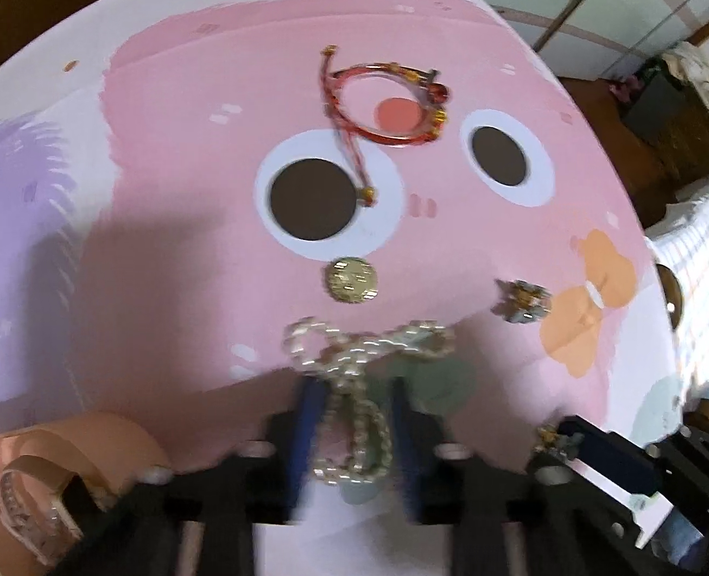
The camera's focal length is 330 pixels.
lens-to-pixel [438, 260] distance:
0.152 m
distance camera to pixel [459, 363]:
0.144 m
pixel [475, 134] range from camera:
0.172 m
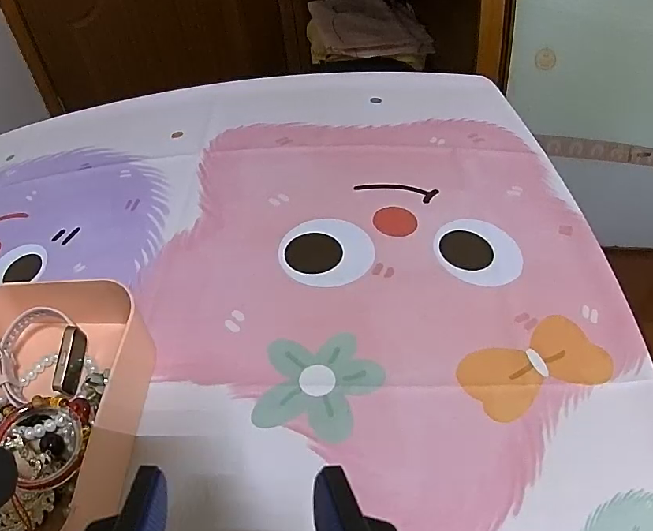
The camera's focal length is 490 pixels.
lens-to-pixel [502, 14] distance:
0.785 m
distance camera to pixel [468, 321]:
0.304 m
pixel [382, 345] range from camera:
0.294 m
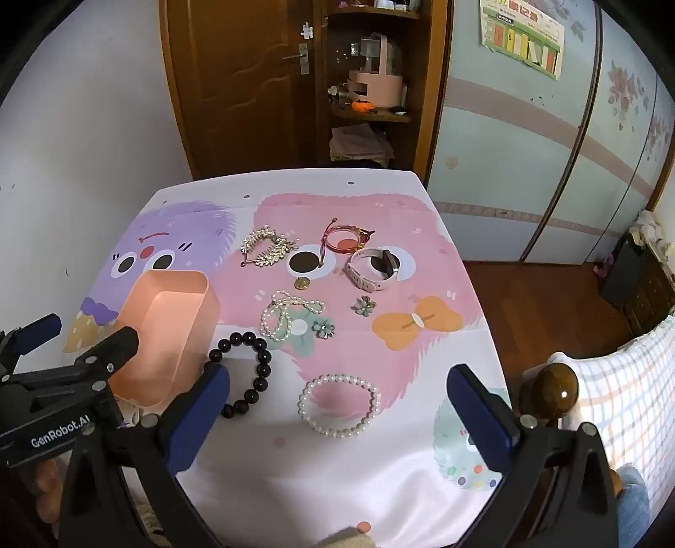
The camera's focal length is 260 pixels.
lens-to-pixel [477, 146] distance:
0.772 m
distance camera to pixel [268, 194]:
0.479 m
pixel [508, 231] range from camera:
1.117 m
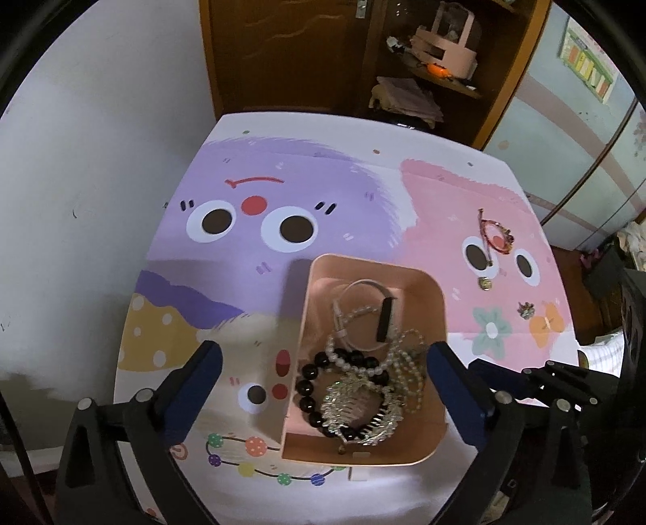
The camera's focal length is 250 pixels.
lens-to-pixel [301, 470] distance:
0.173 m
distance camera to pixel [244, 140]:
0.368 m
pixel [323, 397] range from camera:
0.205 m
